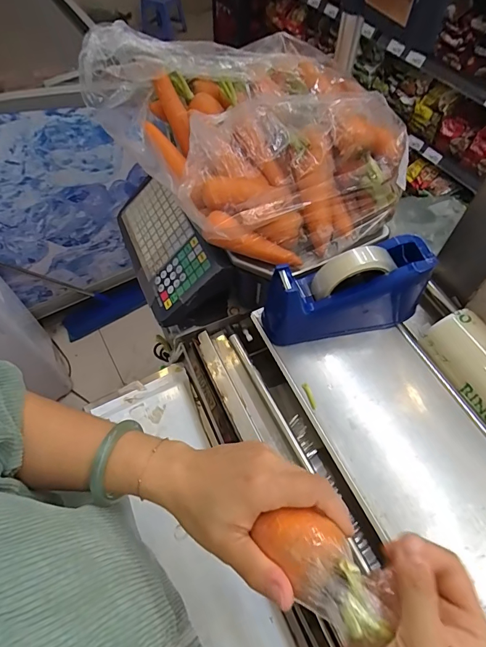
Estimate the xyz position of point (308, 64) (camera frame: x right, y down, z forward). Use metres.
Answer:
(0.091, -0.358, 0.529)

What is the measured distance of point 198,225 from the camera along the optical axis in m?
0.495

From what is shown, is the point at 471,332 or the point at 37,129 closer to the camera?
the point at 471,332

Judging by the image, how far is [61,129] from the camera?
1.104m

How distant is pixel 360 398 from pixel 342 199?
0.266 m

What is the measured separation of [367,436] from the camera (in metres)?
0.449

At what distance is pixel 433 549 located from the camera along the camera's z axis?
234 mm

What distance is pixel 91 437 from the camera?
1.080ft

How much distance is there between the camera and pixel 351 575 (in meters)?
0.216

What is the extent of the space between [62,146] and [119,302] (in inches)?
26.69

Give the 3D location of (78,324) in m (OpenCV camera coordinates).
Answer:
(-0.700, 0.004, 1.626)

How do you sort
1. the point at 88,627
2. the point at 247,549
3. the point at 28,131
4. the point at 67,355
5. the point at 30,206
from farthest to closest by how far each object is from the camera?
1. the point at 67,355
2. the point at 30,206
3. the point at 28,131
4. the point at 247,549
5. the point at 88,627

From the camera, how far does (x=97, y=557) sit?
0.242 metres

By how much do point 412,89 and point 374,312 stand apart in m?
1.496

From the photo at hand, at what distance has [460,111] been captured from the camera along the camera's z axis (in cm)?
142.7

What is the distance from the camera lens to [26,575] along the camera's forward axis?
7.92 inches

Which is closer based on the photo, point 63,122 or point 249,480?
point 249,480

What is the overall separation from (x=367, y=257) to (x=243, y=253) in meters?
0.183

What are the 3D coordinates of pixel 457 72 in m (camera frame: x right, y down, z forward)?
(0.760, -0.892, 1.359)

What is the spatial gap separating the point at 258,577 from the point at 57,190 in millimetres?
1310

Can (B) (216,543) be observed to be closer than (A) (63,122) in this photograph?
Yes

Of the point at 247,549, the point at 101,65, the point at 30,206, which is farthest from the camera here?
the point at 30,206
